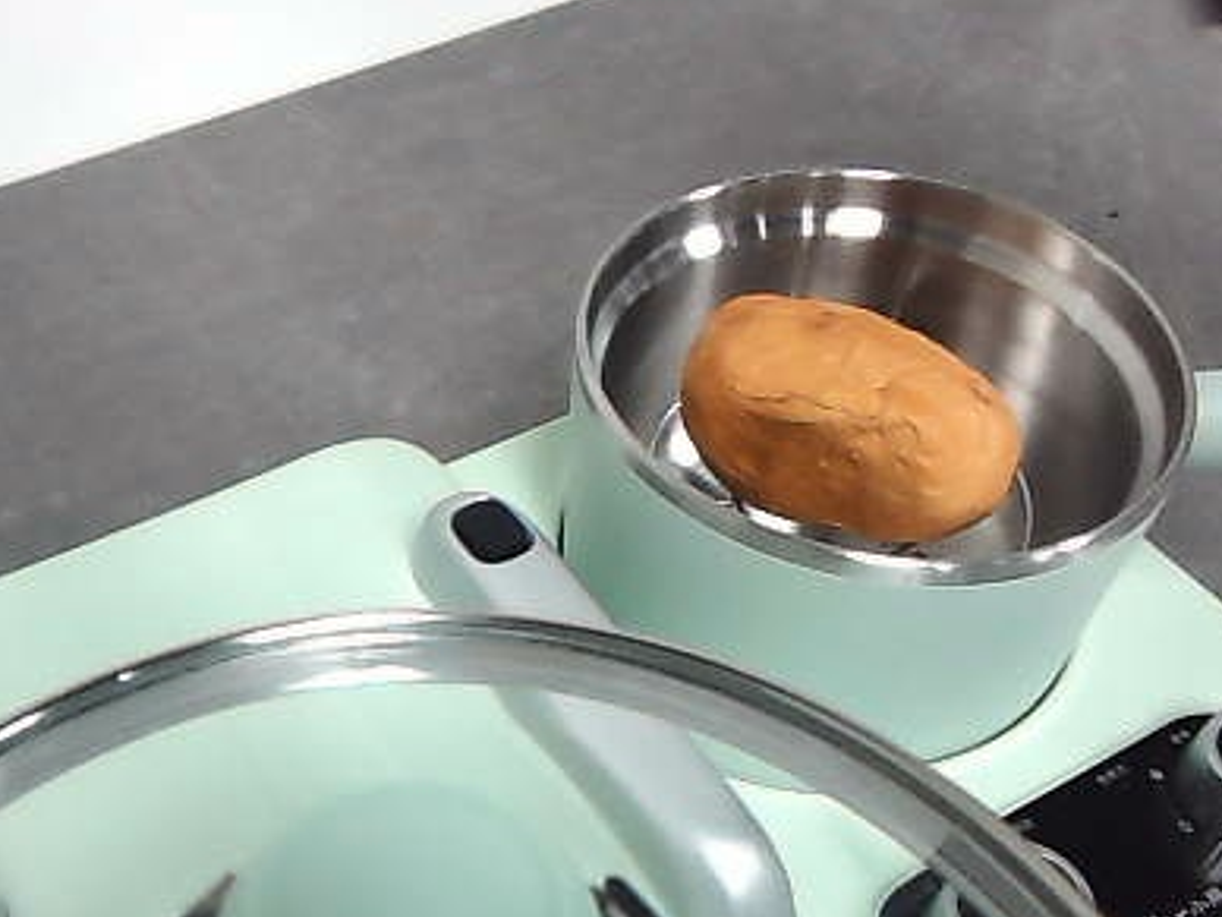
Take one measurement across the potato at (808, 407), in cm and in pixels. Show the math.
Actual size: about 9.0 cm
Opposite edges: (685, 376), (1017, 462)
Apparent size = sqrt((1017 - 685)^2 + (462 - 376)^2) = 343 px
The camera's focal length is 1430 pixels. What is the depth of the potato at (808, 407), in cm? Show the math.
Distance from the camera = focal length * actual size / apparent size = 1430 * 9.0 / 343 = 37.5 cm
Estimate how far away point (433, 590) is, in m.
0.39
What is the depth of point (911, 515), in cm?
37.4
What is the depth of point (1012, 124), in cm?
69.3
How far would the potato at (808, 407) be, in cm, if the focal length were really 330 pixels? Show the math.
Distance from the camera = focal length * actual size / apparent size = 330 * 9.0 / 343 = 8.7 cm
